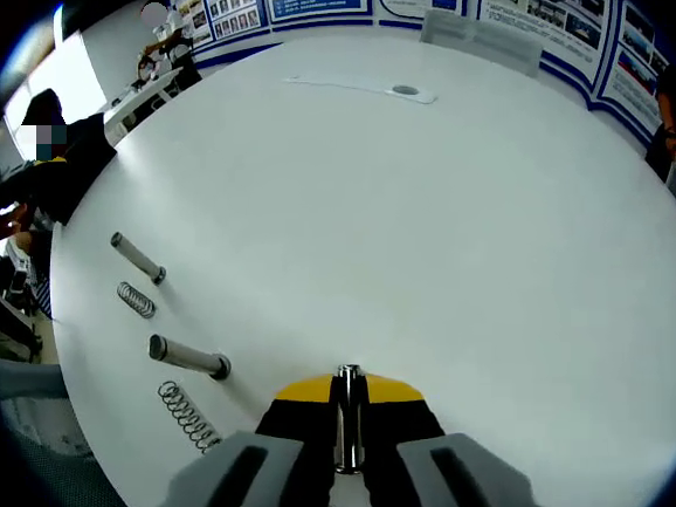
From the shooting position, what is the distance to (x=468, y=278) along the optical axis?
0.144 metres

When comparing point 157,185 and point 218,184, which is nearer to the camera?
point 218,184

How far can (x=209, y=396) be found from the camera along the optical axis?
0.119m

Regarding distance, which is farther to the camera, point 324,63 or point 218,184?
point 324,63

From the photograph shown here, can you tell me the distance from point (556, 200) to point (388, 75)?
34.5 cm

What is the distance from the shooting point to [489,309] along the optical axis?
0.131 metres

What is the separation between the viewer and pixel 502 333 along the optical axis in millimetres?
121

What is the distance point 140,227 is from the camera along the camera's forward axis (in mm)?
210

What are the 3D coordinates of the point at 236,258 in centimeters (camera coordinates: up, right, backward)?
(-0.3, -7.4, -17.1)

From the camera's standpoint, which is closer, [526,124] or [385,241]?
[385,241]

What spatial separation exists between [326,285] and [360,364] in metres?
0.053

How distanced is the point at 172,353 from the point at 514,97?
0.590 metres

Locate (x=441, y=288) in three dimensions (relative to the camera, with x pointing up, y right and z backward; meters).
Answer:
(-0.022, 0.064, -0.142)

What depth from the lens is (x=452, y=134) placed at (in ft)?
0.762

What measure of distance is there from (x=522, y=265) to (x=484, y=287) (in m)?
0.041

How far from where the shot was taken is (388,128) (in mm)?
242

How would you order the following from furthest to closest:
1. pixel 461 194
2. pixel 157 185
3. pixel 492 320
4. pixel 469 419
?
pixel 157 185 → pixel 461 194 → pixel 492 320 → pixel 469 419

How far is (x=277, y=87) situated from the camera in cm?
36.1

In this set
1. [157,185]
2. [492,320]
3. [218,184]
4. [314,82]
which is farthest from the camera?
[314,82]

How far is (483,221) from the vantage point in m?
0.166

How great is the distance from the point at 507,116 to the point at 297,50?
64.2cm

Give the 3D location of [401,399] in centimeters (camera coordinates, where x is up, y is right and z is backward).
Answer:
(-5.3, 2.3, -7.6)

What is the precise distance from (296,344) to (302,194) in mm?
118
